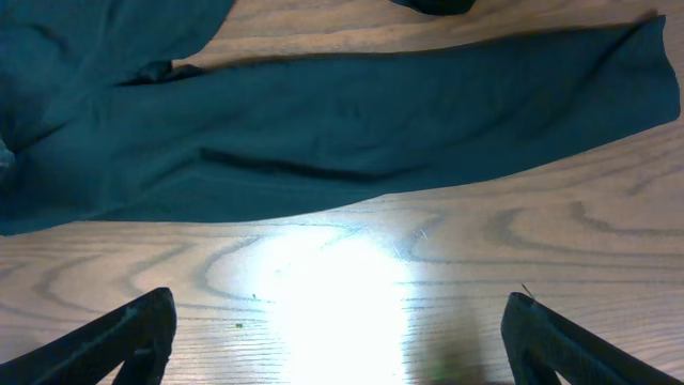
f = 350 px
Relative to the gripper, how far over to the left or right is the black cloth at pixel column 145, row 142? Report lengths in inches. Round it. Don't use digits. Left: eight inches.
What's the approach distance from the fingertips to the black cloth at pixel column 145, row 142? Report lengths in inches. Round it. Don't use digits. Eleven inches.
